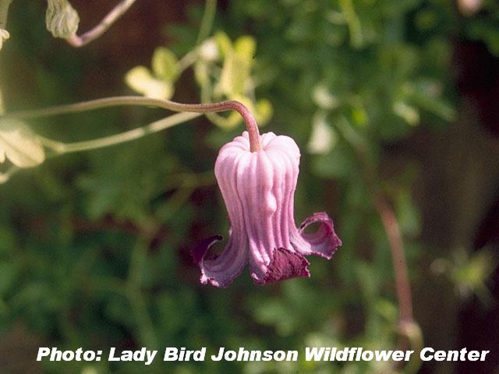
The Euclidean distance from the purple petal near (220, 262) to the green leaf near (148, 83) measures 68 mm.
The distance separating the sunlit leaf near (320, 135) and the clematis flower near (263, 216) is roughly 81 mm.
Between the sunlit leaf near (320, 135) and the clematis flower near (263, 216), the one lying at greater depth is the sunlit leaf.
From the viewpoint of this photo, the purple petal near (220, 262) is 198 mm away.
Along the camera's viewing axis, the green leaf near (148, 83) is 254 mm out.
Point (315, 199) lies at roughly 314 mm from the camera.
